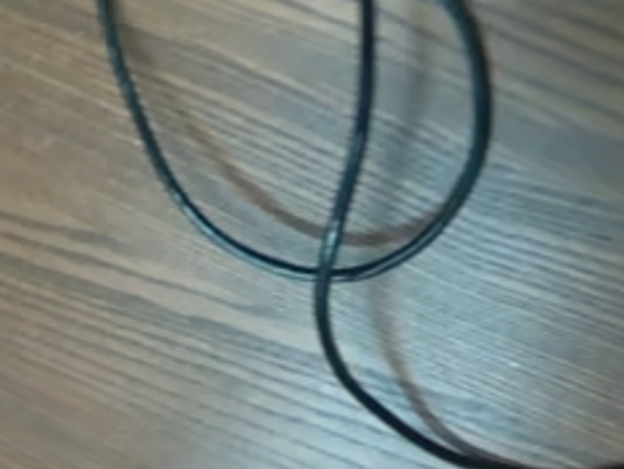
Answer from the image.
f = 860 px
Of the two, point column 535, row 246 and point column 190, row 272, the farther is point column 190, row 272.
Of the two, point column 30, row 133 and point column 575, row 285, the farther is point column 30, row 133.
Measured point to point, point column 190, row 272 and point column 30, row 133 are 86mm apart.
